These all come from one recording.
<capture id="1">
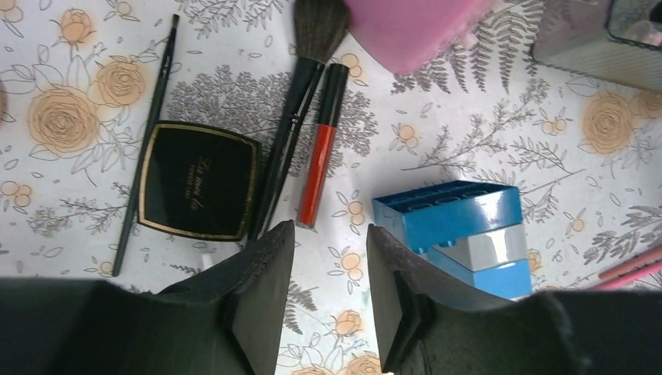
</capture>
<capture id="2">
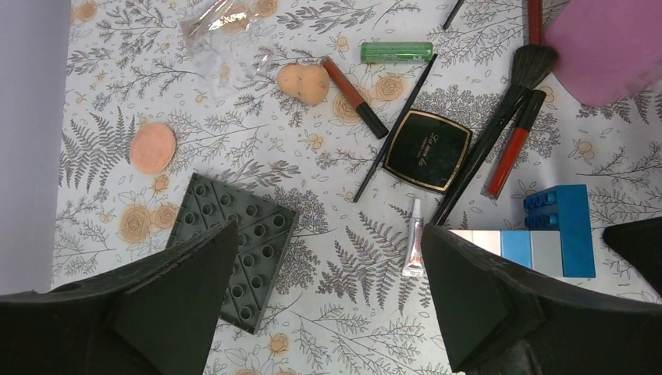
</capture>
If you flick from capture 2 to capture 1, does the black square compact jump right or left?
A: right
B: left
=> B
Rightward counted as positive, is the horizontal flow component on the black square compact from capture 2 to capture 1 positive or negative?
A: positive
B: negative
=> B
